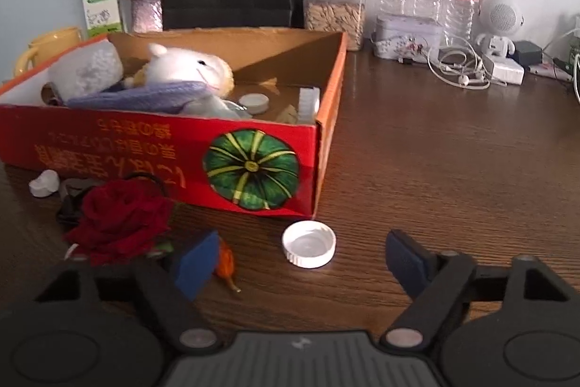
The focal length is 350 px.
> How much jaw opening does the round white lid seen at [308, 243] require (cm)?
3.0cm
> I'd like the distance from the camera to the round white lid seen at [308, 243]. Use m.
0.198m
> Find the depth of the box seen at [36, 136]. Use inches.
8.9in
